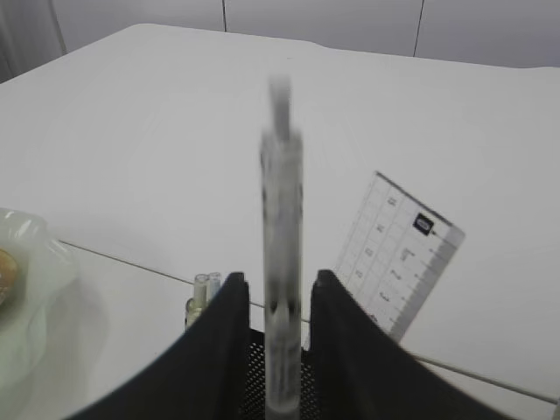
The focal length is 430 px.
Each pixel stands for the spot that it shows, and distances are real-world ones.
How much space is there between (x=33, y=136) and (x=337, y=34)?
1.790ft

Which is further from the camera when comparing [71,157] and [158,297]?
[71,157]

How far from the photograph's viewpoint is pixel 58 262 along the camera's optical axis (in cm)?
32.4

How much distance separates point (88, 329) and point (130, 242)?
93 mm

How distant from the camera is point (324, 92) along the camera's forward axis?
0.65m

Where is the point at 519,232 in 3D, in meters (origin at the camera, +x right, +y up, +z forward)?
(0.213, -0.035, 0.389)

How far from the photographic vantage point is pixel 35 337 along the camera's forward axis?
27.5 cm

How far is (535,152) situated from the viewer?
49.3 cm

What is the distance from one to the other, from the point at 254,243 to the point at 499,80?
497mm

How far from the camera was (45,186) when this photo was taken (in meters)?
0.47

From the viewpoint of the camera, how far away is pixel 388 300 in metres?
0.13

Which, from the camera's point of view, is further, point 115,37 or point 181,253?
point 115,37

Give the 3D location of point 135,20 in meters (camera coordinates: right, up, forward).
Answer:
(-0.332, 0.392, 0.980)

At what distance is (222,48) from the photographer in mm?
823

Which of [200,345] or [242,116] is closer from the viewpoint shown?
[200,345]

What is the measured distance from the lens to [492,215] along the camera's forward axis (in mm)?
408

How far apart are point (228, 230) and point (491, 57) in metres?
0.58

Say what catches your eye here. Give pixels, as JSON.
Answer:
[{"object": "pen", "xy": [280, 263]}]
